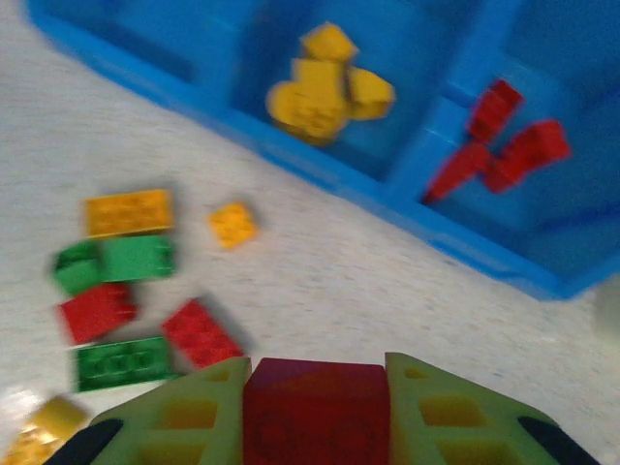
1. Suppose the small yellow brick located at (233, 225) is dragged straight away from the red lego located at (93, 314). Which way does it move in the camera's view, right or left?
right
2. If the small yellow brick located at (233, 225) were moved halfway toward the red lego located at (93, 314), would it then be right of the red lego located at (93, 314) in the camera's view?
yes
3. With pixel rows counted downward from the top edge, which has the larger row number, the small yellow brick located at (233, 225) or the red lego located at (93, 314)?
the red lego
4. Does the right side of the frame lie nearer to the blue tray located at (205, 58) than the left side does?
no
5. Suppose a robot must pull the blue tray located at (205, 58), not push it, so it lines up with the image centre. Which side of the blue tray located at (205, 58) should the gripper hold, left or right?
right
